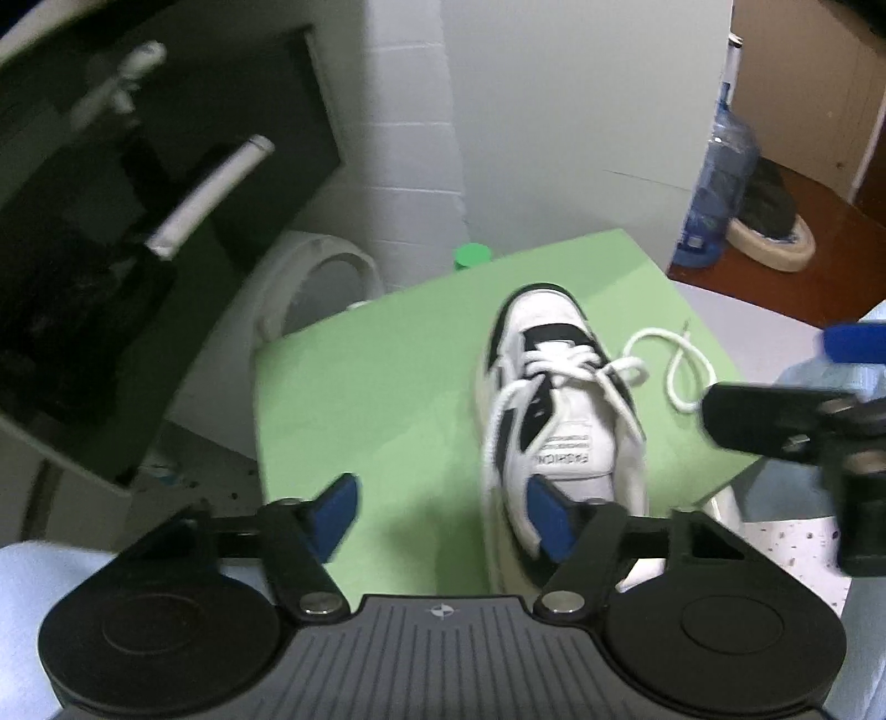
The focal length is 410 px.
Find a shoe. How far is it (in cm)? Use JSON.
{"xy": [555, 406], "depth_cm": 23.5}
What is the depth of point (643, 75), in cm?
27.7
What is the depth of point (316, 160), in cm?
40.5
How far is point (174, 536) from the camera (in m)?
0.07
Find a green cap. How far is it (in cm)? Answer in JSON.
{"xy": [465, 253], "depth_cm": 50.7}
